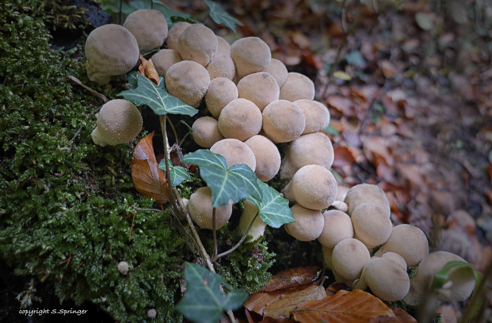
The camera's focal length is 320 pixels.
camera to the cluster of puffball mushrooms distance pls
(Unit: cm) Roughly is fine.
21 centimeters
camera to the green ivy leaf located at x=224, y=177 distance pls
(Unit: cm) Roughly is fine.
16 centimeters
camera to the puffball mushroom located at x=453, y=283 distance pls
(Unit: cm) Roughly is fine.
18 centimeters
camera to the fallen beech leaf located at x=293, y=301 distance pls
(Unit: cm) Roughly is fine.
20 centimeters
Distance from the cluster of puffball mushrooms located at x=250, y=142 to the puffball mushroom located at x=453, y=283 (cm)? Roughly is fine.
14 centimeters
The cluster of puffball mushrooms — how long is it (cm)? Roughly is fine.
29 centimeters
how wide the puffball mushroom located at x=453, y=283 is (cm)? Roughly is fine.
4 centimeters
